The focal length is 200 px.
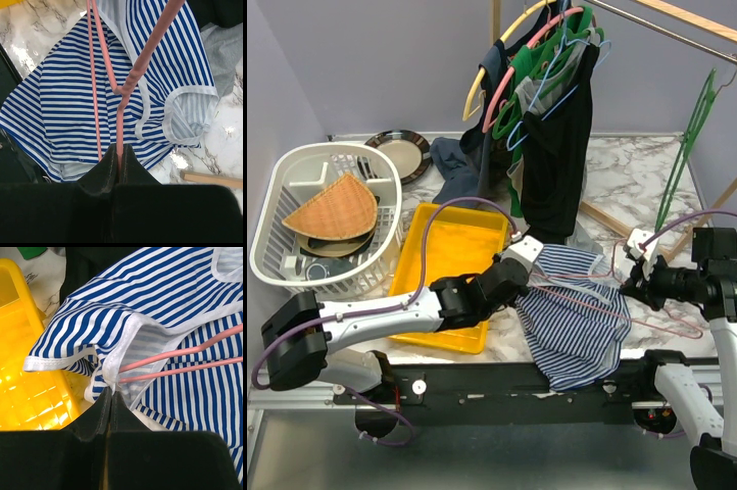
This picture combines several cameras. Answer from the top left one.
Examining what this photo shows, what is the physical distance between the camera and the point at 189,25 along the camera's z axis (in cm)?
27.4

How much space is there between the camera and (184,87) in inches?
12.29

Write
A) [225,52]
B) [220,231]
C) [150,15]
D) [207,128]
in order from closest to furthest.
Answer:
[220,231], [150,15], [225,52], [207,128]

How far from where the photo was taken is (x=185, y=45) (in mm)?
281

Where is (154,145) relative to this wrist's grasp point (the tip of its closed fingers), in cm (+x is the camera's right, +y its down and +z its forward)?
(4.8, 1.4, 13.6)

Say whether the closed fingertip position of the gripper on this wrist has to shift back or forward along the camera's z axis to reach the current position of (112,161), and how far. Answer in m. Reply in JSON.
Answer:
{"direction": "back", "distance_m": 0.043}

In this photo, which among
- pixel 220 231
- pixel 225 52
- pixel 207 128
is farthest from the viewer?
pixel 207 128

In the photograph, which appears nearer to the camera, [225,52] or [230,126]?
[225,52]

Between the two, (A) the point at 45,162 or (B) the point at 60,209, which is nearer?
(B) the point at 60,209

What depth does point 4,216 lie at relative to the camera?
0.032 meters

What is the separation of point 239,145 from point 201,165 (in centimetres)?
7.8

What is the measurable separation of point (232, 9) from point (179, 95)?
13.4 cm

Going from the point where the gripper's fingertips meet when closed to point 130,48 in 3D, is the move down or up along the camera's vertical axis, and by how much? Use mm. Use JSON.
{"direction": "up", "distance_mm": 126}

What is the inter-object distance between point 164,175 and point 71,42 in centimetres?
26.5

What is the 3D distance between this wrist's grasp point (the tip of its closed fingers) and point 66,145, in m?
0.183

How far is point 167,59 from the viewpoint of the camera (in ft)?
0.968

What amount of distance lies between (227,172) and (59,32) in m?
0.383

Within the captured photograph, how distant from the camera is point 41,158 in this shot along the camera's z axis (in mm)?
338

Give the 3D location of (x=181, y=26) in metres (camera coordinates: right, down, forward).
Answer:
(0.085, -0.134, 0.275)

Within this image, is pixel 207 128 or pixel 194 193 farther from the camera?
pixel 207 128

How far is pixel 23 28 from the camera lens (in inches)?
13.71

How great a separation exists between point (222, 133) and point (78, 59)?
0.271 meters

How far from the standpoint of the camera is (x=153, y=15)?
27.3 cm

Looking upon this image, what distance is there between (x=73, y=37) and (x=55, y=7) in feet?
0.292

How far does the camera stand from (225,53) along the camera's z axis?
0.982 ft

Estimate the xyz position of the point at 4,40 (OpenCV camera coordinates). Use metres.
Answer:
(-0.201, -0.139, 0.348)

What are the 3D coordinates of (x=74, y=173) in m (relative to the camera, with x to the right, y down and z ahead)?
(-0.078, 0.086, 0.334)
